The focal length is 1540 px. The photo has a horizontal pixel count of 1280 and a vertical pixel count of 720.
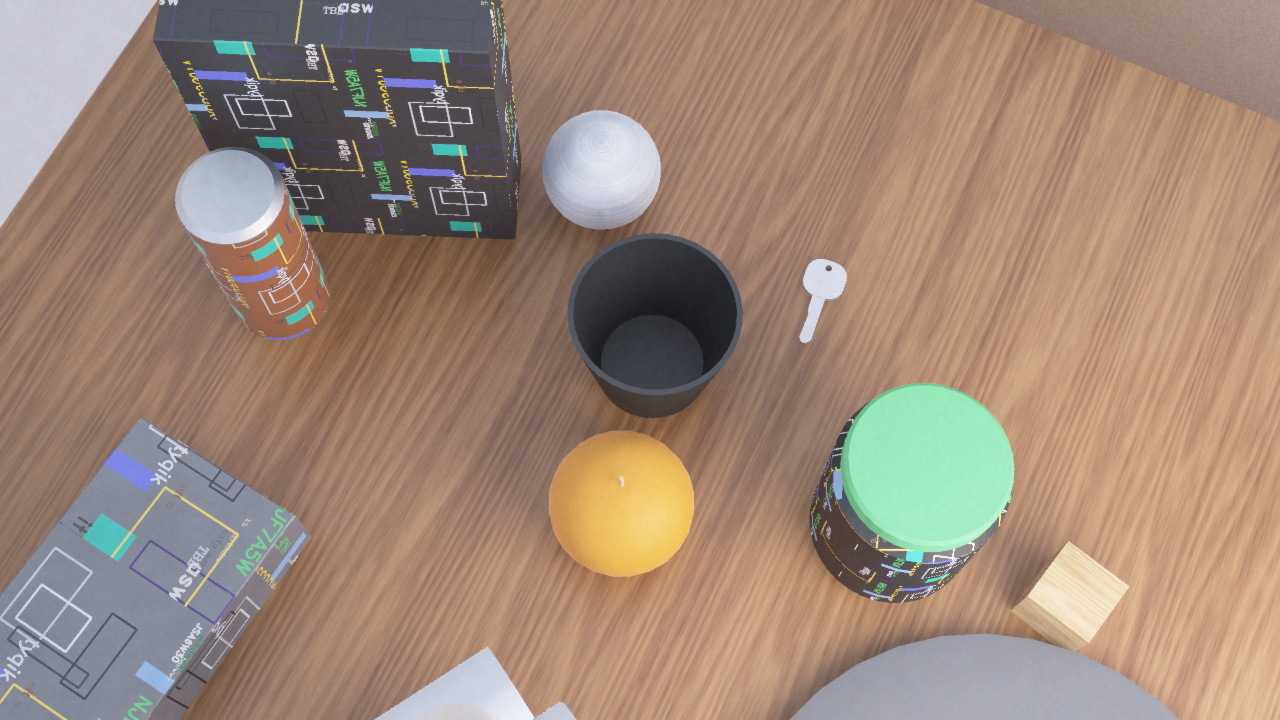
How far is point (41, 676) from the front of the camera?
2.462ft

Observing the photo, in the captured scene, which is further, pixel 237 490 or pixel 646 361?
pixel 646 361

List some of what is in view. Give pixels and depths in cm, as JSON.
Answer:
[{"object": "can", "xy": [253, 241], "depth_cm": 74.7}, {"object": "jar", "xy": [911, 492], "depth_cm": 71.7}]

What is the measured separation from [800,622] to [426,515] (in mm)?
208

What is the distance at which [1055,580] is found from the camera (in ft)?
2.57

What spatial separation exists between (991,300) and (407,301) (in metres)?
0.33

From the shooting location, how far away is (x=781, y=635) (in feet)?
2.65

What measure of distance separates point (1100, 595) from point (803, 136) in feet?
1.04

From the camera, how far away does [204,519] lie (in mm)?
780

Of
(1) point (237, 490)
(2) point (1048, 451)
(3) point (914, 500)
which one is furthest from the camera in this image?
(2) point (1048, 451)

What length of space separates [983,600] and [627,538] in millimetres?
200

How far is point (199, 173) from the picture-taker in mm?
751

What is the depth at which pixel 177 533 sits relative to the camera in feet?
2.55

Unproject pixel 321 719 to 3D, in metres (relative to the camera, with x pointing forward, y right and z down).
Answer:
(0.790, -0.163, 0.184)

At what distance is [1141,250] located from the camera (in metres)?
0.89

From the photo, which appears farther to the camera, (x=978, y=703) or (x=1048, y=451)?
(x=1048, y=451)

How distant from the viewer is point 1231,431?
2.797 ft

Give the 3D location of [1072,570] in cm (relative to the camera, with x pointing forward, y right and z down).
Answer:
(78.5, 22.1, 10.7)
